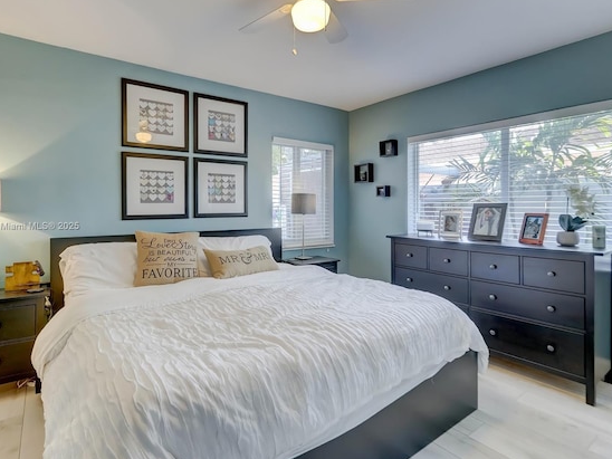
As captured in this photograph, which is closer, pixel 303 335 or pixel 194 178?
pixel 303 335

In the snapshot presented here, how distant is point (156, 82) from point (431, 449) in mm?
3501

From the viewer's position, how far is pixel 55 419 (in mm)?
1201

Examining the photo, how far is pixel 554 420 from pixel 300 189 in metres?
3.13

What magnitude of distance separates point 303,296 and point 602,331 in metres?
2.16

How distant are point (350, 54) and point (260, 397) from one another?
8.92ft

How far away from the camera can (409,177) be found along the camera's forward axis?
404cm

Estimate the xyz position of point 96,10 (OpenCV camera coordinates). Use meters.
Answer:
(-1.37, -1.43, 2.22)

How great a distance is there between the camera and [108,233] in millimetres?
2983

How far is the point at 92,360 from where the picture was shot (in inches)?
51.8

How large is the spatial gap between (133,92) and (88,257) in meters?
1.52

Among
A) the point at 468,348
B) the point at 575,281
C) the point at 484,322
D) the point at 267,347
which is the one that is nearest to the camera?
the point at 267,347

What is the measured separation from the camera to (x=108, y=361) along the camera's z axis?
126 cm

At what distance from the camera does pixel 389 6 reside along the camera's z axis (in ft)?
7.28

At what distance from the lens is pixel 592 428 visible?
2.13 meters

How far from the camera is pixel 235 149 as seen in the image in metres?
3.68

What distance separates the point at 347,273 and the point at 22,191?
11.7ft

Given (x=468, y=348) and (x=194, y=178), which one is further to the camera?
(x=194, y=178)

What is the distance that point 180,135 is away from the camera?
3.31 meters

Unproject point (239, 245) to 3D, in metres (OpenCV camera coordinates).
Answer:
(-0.65, 0.15, 3.37)

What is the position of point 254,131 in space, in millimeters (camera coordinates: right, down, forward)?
(-577, -1086, 3825)

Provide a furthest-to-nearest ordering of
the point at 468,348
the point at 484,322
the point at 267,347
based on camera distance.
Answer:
1. the point at 484,322
2. the point at 468,348
3. the point at 267,347

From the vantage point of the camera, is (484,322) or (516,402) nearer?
(516,402)
